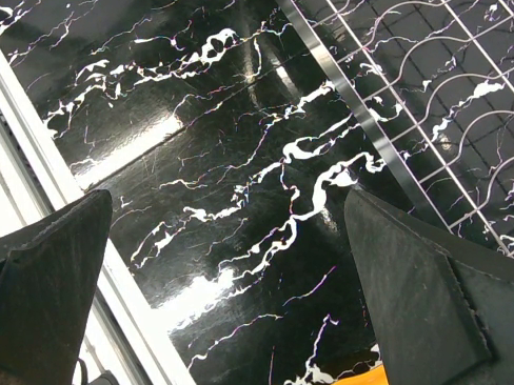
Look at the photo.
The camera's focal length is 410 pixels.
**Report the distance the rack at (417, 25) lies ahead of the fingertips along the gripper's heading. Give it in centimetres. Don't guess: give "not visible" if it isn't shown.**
26.0 cm

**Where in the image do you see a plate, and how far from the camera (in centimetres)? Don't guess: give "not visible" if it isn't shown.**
not visible

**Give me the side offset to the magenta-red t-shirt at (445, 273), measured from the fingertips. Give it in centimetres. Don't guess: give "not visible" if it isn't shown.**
not visible

